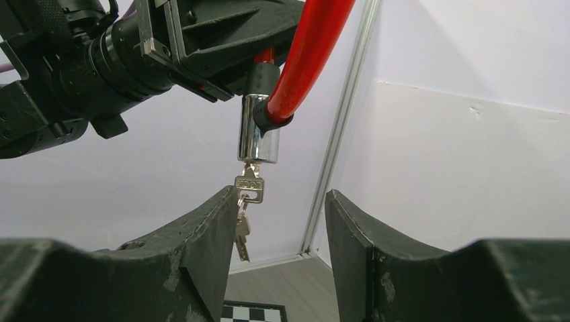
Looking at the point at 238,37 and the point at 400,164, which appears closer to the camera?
the point at 238,37

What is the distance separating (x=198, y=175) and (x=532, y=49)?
0.759 meters

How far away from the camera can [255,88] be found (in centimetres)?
17.3

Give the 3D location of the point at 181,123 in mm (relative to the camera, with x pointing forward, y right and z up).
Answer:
(663, -241, 88)

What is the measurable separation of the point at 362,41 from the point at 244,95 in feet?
2.583

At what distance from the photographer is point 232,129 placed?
2.419 feet

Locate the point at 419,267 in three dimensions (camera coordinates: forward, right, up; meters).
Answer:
(0.044, 0.020, -0.016)

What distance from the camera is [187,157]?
0.700 metres

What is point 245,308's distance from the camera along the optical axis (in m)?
0.654

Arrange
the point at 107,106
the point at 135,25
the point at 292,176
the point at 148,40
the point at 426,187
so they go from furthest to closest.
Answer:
the point at 292,176
the point at 426,187
the point at 107,106
the point at 135,25
the point at 148,40

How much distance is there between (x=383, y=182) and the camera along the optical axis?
802 mm

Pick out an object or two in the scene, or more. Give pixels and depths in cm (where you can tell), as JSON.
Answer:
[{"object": "small metal key", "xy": [249, 186], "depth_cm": 17.2}, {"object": "chrome lock barrel", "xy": [259, 135], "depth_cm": 16.9}, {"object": "spare key", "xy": [242, 235]}]

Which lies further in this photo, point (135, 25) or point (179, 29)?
point (135, 25)

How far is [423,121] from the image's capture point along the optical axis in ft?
2.364

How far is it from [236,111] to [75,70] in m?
0.514

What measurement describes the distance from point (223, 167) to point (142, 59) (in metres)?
0.563

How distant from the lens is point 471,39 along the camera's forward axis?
640mm

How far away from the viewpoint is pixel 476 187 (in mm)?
618
